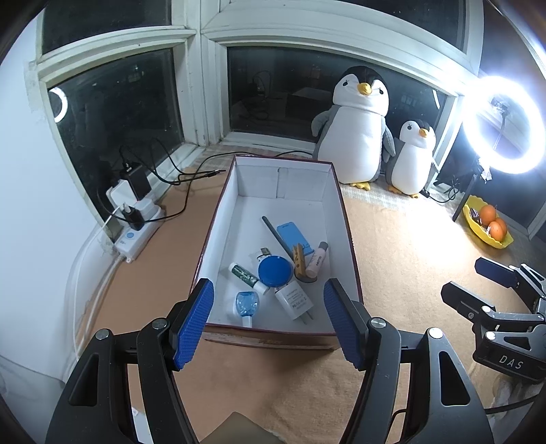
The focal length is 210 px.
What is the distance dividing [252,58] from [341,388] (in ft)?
2.41

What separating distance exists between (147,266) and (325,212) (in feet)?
1.18

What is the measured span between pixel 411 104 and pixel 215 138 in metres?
0.60

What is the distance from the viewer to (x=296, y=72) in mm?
447

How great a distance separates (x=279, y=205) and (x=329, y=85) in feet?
1.19

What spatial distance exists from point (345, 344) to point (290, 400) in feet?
0.71

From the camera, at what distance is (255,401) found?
0.20m

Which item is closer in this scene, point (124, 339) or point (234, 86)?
point (124, 339)

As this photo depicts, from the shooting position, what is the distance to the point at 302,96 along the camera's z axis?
50.0 centimetres

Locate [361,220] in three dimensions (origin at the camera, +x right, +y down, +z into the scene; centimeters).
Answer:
(20.0, -1.3, 42.1)

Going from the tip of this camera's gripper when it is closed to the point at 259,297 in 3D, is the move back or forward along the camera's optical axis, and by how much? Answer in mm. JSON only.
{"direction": "forward", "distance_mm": 172}

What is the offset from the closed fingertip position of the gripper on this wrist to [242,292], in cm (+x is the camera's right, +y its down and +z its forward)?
(-3.8, 6.1, 16.1)

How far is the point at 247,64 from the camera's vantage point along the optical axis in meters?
0.46

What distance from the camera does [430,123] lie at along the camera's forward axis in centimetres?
42.1

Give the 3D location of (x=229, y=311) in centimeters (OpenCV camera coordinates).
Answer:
(-5.8, 12.4, 28.5)

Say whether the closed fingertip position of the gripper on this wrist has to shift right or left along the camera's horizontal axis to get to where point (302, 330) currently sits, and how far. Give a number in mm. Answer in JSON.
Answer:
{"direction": "right", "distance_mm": 49}

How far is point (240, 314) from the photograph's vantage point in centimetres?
27.3

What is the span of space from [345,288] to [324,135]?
37.2 centimetres

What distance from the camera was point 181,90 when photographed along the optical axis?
1.468 ft

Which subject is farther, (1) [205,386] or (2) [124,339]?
(1) [205,386]

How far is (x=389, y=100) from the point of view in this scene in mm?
424

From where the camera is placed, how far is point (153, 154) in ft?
1.49

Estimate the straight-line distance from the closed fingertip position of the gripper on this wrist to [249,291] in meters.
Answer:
0.18

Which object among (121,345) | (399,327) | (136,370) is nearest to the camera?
(121,345)

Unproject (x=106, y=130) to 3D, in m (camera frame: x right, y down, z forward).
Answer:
(-0.313, -0.185, 0.281)

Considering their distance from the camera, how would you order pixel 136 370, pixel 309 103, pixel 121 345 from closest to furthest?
pixel 121 345, pixel 136 370, pixel 309 103

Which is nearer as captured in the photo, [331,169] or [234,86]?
[331,169]
